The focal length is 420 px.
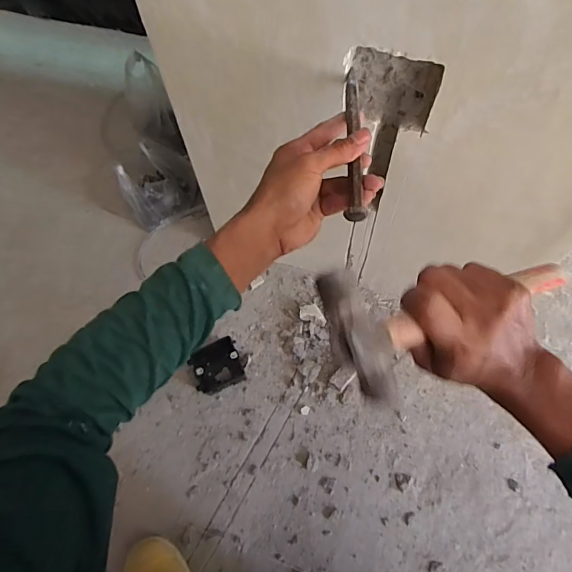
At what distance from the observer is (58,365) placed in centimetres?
34.6

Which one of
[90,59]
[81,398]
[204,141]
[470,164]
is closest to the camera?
[81,398]

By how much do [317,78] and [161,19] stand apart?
17.2cm

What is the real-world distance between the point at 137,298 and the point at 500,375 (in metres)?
0.303

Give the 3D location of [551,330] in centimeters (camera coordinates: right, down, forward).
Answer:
(48.8, 8.2, 77.6)

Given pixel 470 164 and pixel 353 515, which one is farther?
pixel 353 515

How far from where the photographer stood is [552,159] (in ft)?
1.398

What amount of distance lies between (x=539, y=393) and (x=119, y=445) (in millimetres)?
643

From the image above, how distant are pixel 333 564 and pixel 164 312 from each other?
50.6 cm

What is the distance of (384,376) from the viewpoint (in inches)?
9.98

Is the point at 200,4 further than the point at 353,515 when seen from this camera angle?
No

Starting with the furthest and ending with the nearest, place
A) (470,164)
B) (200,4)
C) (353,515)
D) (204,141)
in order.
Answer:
(353,515), (204,141), (470,164), (200,4)

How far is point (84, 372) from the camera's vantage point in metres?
0.342

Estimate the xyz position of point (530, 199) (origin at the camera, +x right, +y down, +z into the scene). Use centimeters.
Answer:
(28.2, -10.0, 48.8)

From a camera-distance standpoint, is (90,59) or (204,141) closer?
(204,141)

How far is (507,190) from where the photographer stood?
48.9 cm

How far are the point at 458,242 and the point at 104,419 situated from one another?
1.648ft

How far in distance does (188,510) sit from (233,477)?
83mm

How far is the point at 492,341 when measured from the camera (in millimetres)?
297

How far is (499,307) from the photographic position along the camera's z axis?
0.970ft

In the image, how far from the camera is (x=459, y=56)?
0.372 metres

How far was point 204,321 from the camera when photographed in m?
0.376

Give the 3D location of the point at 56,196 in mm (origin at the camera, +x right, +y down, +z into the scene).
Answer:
(-486, -189, 895)
